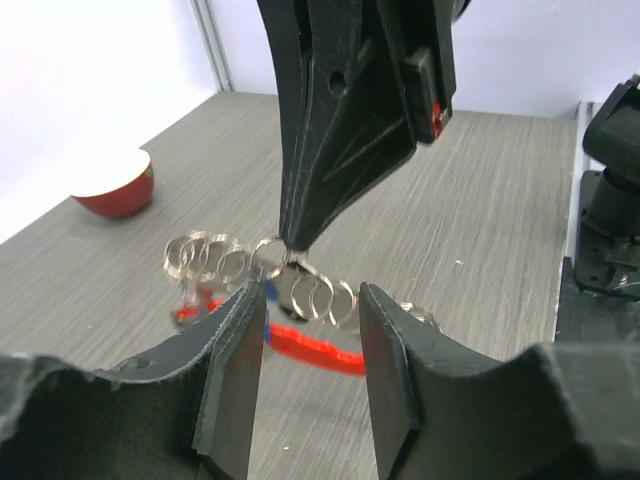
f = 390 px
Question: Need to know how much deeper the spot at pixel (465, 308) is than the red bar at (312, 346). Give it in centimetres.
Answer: Roughly 15.1 cm.

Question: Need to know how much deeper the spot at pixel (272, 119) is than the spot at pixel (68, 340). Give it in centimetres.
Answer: Roughly 32.6 cm.

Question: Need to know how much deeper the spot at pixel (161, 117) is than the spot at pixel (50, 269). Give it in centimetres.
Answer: Roughly 29.4 cm.

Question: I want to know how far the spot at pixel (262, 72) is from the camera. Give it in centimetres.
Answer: Roughly 86.4 cm.

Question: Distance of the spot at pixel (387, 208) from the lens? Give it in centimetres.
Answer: Roughly 50.0 cm.

